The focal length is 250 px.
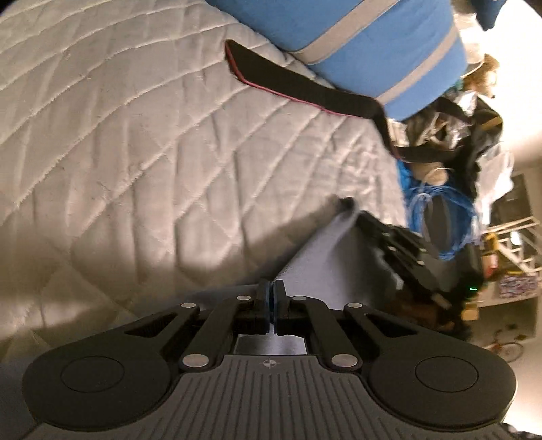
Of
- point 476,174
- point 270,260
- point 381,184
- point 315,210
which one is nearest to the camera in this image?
point 270,260

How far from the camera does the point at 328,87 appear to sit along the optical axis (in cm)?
35.7

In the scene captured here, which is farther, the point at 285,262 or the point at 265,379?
the point at 285,262

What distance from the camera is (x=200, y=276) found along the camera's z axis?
16.9 cm

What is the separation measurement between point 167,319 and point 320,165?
0.285m

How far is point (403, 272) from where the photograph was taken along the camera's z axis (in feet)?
0.931

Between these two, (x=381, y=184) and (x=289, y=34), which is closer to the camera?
(x=289, y=34)

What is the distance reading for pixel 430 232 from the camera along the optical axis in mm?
654

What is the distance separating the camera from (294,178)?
0.900 ft

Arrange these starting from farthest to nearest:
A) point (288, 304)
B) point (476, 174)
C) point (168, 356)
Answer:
point (476, 174), point (288, 304), point (168, 356)

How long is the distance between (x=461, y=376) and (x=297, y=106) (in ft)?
1.120

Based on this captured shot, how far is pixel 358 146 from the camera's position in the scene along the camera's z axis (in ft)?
1.318

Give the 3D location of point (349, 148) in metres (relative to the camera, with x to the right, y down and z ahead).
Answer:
(0.132, -0.134, 0.387)

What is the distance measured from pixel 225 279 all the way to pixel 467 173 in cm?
76.6

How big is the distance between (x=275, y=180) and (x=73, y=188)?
185 mm

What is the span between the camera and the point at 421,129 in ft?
1.812

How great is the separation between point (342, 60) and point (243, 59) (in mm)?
202

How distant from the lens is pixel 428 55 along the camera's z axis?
0.346 meters

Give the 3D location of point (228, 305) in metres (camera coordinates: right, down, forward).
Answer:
(-0.016, 0.031, 0.098)

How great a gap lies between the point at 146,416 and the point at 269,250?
0.192m

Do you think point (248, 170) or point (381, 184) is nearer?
point (248, 170)

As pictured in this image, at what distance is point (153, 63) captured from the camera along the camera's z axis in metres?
0.159

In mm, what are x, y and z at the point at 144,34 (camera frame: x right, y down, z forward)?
(-112, -176, 155)
